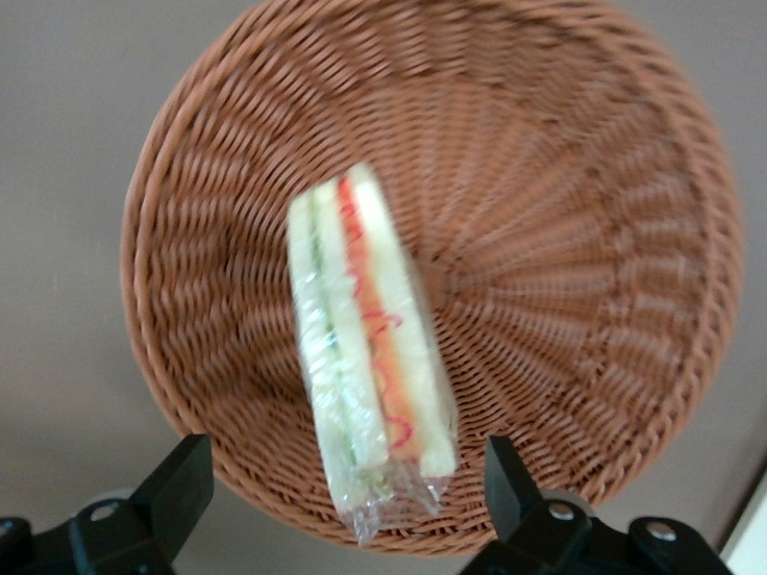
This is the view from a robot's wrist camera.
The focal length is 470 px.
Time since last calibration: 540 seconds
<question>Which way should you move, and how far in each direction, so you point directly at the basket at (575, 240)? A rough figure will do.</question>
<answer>12 centimeters right, 7 centimeters up</answer>
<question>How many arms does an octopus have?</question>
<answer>Eight</answer>
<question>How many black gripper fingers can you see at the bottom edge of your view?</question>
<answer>Two</answer>
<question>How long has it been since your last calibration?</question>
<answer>540 seconds</answer>
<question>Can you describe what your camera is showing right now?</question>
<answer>A sandwich in clear plastic wrap lies in a round brown wicker basket on a grey surface, with two black gripper fingers at the bottom of the view.</answer>
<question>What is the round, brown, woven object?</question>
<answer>A wicker basket</answer>
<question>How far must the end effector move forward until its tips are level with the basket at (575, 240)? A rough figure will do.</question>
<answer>Roughly 10 centimeters</answer>
